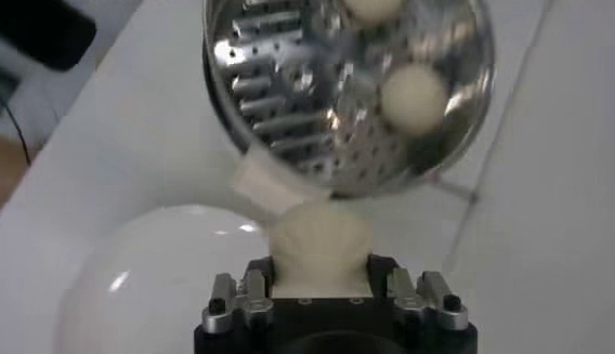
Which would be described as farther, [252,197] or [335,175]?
[335,175]

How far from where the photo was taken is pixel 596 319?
1.173 ft

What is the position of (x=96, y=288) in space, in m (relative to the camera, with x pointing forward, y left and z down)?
(0.445, 0.268, 0.142)

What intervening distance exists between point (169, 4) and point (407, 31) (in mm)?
341

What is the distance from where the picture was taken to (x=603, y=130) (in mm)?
464

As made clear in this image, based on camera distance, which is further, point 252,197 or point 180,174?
point 180,174

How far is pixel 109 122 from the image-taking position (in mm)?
479

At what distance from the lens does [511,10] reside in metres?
0.666

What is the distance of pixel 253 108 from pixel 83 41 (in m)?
0.802

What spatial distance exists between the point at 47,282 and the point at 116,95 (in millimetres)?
255

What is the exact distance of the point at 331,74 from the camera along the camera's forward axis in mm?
402

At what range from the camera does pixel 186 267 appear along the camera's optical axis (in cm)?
47.8

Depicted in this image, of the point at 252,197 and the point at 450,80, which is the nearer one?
the point at 252,197

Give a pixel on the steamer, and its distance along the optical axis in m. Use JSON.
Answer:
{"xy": [283, 96], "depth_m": 0.386}

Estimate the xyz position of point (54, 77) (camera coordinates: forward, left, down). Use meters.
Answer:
(0.903, 0.646, -0.254)

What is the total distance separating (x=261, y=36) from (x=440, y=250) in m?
0.428

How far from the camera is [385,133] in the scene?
412 millimetres

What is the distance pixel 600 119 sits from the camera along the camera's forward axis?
47.6cm
